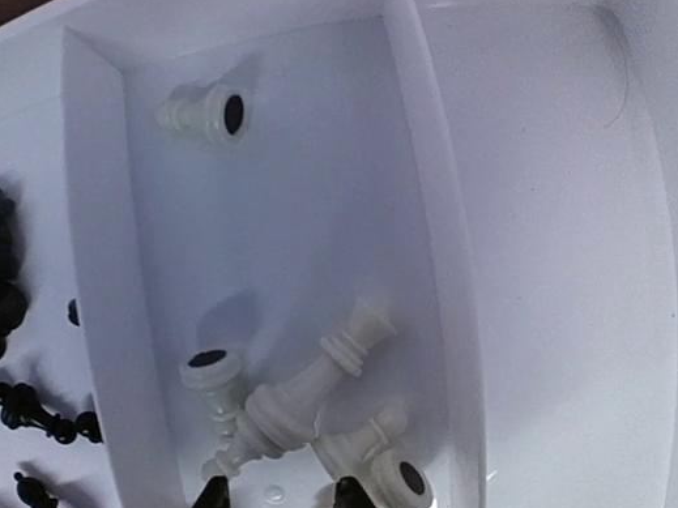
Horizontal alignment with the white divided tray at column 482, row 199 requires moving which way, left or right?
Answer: right
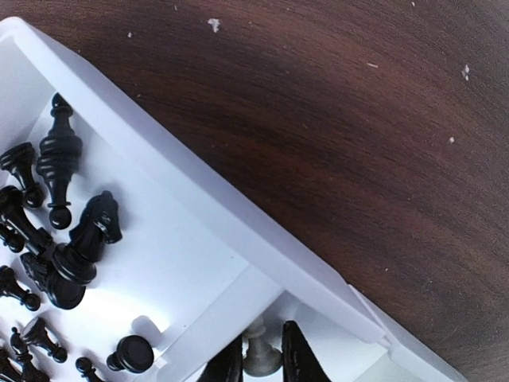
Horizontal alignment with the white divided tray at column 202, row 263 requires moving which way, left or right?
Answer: left
